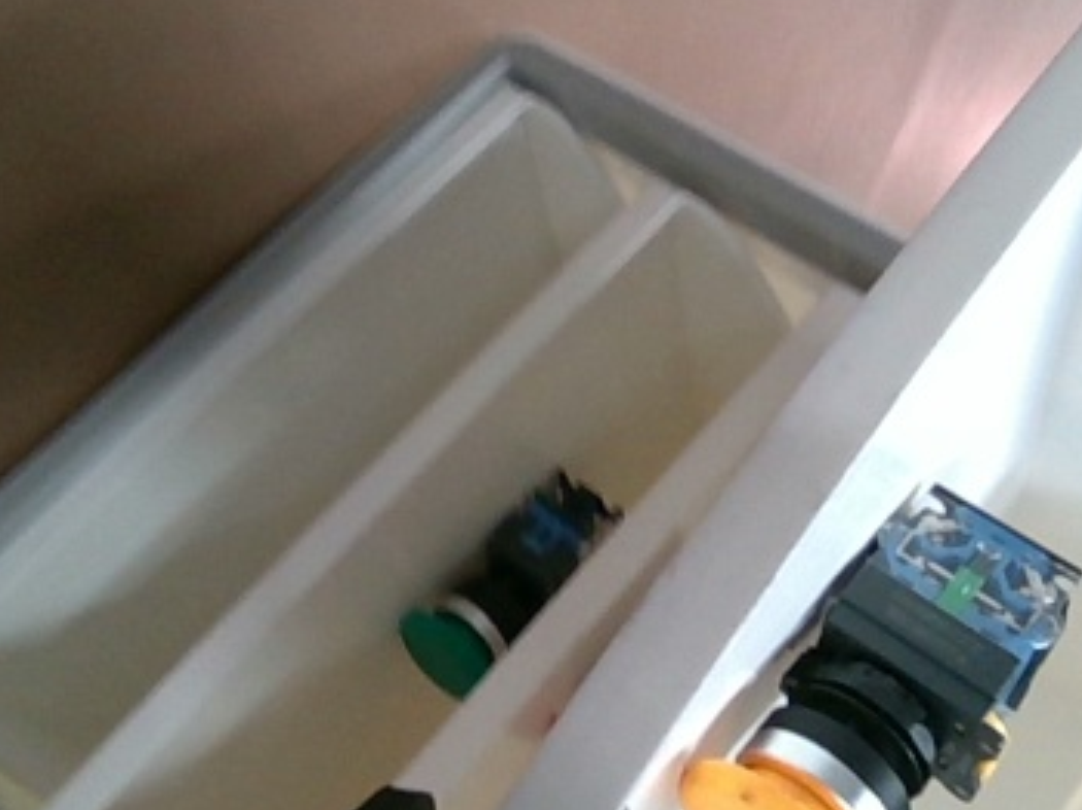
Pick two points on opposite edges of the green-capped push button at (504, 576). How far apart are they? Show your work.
Physical size ≈ 8.1 cm
Endpoints: (423, 670), (583, 486)
Size in pixels = √((583 − 423)² + (670 − 486)²) = 244 px
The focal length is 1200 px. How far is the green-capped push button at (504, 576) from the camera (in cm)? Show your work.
Distance from the camera = focal length × physical size ÷ size in pixels = 1200 × 8.1 ÷ 244 = 39.8 cm
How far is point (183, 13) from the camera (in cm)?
30.5
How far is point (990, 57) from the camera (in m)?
0.805
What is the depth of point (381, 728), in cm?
38.8
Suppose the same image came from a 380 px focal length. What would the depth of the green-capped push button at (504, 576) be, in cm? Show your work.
Distance from the camera = focal length × physical size ÷ size in pixels = 380 × 8.1 ÷ 244 = 12.6 cm
